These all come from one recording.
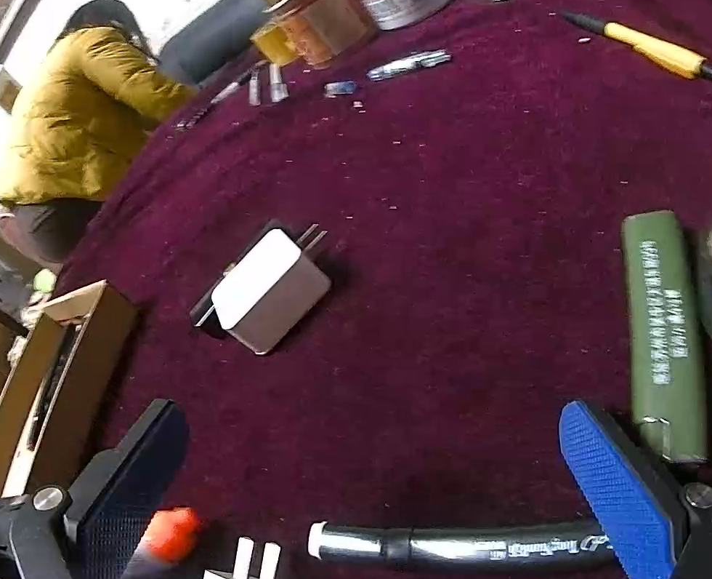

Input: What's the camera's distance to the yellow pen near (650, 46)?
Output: 6.3 in
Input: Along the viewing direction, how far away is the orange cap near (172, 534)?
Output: 6.1 in
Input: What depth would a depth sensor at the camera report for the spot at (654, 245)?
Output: 4.4 in
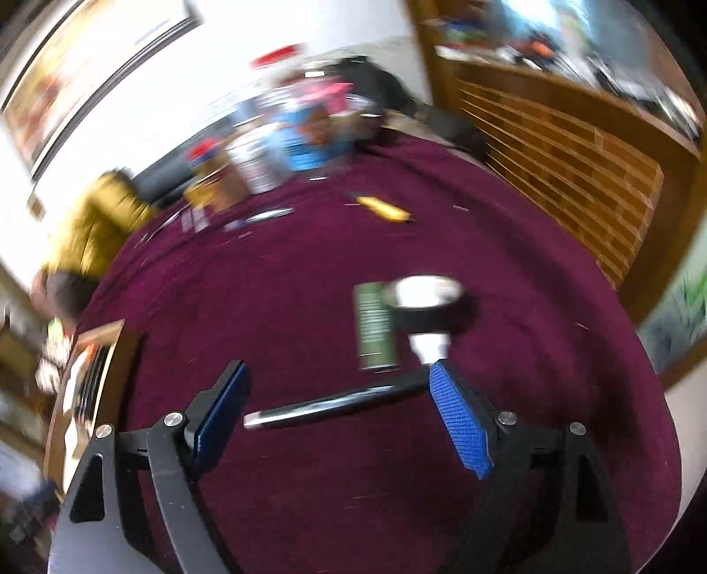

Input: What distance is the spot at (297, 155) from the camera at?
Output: 15.0 in
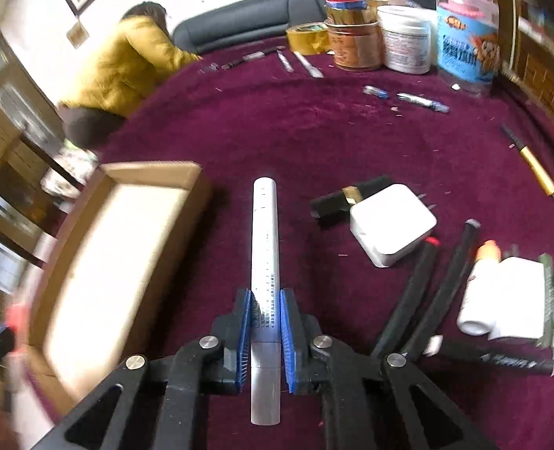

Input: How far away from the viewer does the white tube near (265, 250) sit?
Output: 5.0 in
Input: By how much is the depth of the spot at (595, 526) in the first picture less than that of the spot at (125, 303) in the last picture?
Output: 4.4 in
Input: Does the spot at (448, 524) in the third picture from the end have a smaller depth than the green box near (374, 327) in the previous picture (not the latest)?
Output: yes
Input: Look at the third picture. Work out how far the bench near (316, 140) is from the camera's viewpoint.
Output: 9.7 in
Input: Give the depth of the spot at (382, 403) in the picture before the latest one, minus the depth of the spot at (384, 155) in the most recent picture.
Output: -1.3 in
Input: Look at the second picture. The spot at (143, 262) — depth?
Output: 19.5 in
